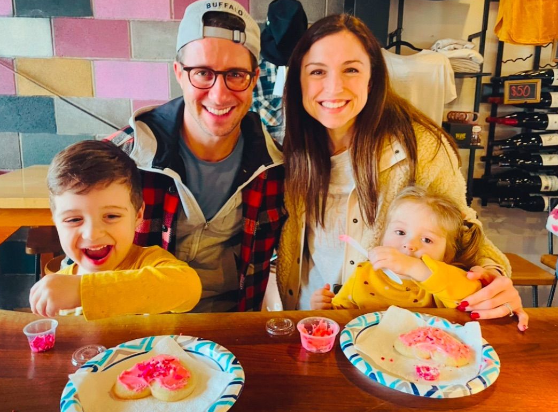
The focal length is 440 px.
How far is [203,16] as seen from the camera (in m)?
1.54

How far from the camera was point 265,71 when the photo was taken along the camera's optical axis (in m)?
2.96

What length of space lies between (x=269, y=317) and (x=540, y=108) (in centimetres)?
307

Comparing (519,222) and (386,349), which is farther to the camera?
(519,222)

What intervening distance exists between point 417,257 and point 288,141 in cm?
67

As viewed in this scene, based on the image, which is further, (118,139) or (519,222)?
(519,222)

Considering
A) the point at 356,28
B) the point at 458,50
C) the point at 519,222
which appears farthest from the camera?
the point at 519,222

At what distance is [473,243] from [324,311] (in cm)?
66

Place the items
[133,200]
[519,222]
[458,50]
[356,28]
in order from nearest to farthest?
[133,200]
[356,28]
[458,50]
[519,222]

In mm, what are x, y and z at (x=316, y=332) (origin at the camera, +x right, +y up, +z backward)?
(87, -296, -1039)

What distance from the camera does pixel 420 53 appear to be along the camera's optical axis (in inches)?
116

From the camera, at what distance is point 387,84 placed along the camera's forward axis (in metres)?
1.73

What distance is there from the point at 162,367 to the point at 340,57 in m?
1.20

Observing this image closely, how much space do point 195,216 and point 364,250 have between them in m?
0.63

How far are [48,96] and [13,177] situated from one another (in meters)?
0.66

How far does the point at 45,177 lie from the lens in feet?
9.43

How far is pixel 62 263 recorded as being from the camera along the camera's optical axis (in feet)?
5.17

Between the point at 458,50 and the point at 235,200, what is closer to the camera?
the point at 235,200

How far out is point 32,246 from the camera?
245 cm

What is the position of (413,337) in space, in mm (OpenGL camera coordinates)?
(309, -302, -1020)

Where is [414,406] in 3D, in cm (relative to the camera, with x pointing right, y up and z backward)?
(25, -37, -83)

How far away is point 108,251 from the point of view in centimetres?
122

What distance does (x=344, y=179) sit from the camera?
1.74 metres
